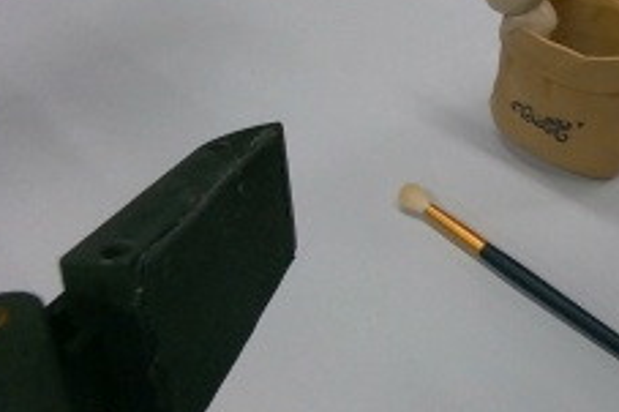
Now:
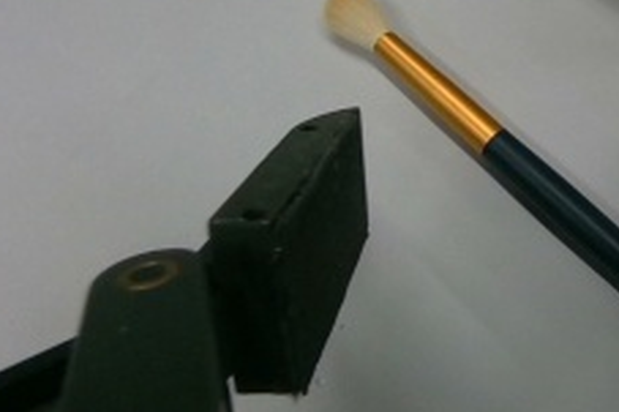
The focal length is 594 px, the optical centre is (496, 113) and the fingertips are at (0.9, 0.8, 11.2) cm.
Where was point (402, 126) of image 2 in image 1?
[438, 248]
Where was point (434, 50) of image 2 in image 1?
[454, 211]
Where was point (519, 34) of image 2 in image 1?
[494, 199]
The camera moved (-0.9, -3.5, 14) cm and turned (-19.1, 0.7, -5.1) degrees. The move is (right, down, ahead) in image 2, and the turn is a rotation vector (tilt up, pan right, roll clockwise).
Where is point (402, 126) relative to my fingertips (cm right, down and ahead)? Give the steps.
Same point in image 1: (438, 248)
Lens distortion: small
With the camera's turn undone = (438, 248) rotated by (19.1, -0.7, 5.1) degrees = (429, 42)
Shift in y = 42 - 126 = -84 px
Pixels from centre = 42 - 113 = -71 px
Depth = (focal length * move down - pixels from centre * move ahead) / shift = (594 * (-3.5) - (-71) * 14) / (-84) = (-2079 - (-994)) / (-84) = -1085 / (-84) = 12.9 cm
Right of the camera = (x - centre x) * depth / focal length = (402 - 496) * 12.9 / 594 = -2.0 cm
Down from the camera = (y - centre y) * depth / focal length = (126 - 113) * 12.9 / 594 = 0.3 cm
Offset = (right, down, depth) - fingertips = (-2.0, 0.3, 12.9) - (0.9, 0.8, 11.2) = (-2.9, -0.5, 1.7) cm
Would closing now pinch that exact spot? no
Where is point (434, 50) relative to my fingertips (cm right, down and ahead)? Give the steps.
Same point in image 1: (454, 211)
Lens distortion: small
With the camera's turn undone = (454, 211) rotated by (19.1, -0.7, 5.1) degrees = (447, 7)
Shift in y = 7 - 50 = -43 px
Pixels from centre = 7 - 113 = -106 px
Depth = (focal length * move down - pixels from centre * move ahead) / shift = (594 * (-3.5) - (-106) * 14) / (-43) = (-2079 - (-1484)) / (-43) = -595 / (-43) = 13.8 cm
Right of the camera = (x - centre x) * depth / focal length = (434 - 496) * 13.8 / 594 = -1.4 cm
Down from the camera = (y - centre y) * depth / focal length = (50 - 113) * 13.8 / 594 = -1.5 cm
Offset = (right, down, depth) - fingertips = (-1.4, -1.5, 13.8) - (0.9, 0.8, 11.2) = (-2.3, -2.3, 2.6) cm
Would closing now pinch that exact spot? no
